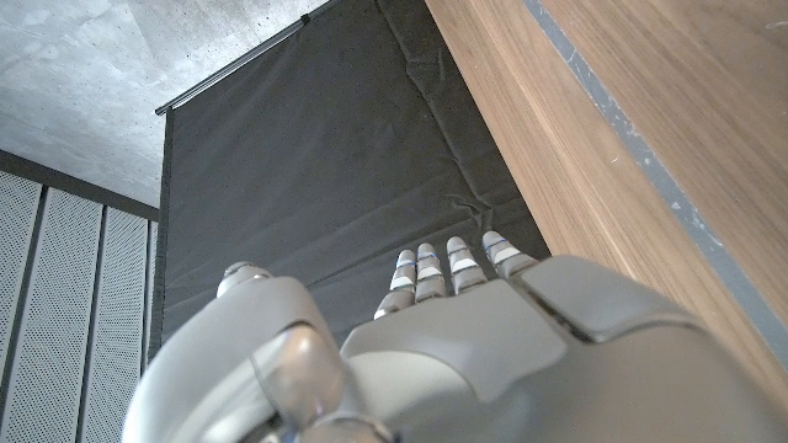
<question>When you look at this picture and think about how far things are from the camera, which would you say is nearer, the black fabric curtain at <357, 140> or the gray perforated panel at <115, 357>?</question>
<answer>The black fabric curtain.</answer>
